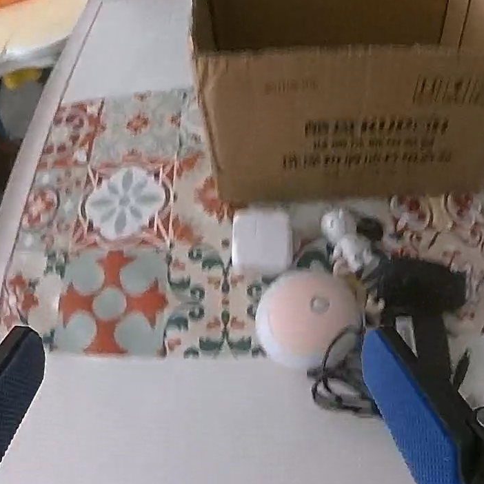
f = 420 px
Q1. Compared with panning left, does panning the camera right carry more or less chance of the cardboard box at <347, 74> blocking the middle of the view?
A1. more

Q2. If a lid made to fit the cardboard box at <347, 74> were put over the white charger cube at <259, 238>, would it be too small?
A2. no

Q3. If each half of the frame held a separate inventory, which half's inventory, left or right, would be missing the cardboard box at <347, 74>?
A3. left

